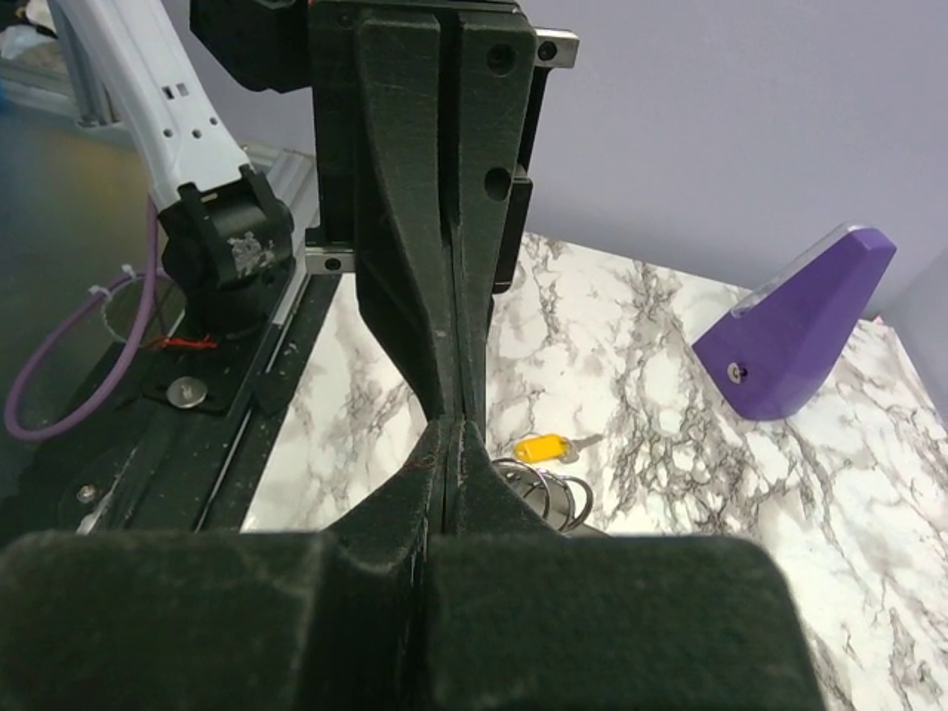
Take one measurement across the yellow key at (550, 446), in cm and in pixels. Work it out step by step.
Physical span ~ 5.4 cm
Edges: (514, 454), (571, 443)
Span in the image = sqrt((571 - 514)**2 + (454 - 443)**2) = 58 px
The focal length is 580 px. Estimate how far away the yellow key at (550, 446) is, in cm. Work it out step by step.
Distance = focal length * physical span / span in the image = 580 * 5.4 / 58 = 54.0 cm
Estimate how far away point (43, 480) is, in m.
0.40
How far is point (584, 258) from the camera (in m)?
0.71
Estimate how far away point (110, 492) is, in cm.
40.6
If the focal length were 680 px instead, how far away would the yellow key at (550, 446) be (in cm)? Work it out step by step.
Distance = focal length * physical span / span in the image = 680 * 5.4 / 58 = 63.3 cm
